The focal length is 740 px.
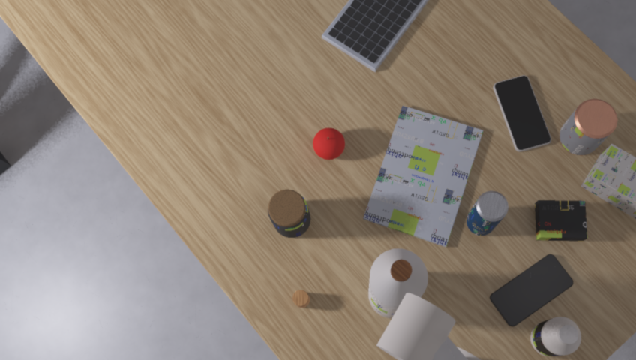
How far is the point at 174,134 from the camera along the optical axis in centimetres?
145.1

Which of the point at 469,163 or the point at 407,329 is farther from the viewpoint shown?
the point at 469,163

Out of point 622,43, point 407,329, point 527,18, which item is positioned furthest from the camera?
point 622,43

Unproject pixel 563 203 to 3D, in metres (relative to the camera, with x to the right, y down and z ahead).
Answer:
(0.445, 0.043, 1.341)

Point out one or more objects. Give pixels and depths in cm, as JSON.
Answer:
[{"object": "bottle", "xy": [395, 280], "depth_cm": 105.8}, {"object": "box", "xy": [560, 220], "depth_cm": 133.3}, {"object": "jar", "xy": [289, 213], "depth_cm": 128.8}, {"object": "book", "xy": [424, 175], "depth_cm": 139.0}]

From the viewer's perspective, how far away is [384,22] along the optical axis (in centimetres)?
146.9

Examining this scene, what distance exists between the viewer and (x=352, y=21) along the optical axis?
1.474m

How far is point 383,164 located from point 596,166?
383mm

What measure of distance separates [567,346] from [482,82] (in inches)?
20.80

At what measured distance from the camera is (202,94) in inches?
57.85

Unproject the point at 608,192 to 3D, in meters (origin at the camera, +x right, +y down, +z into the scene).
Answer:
(0.520, 0.022, 1.326)

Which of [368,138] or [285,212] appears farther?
[368,138]

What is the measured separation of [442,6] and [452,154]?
0.316 m

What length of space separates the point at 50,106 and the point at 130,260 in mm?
540

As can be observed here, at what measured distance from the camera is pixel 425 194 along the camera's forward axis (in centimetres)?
138.1

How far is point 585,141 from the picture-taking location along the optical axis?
1316mm

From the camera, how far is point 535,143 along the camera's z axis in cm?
139.6

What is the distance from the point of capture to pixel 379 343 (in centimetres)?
88.0
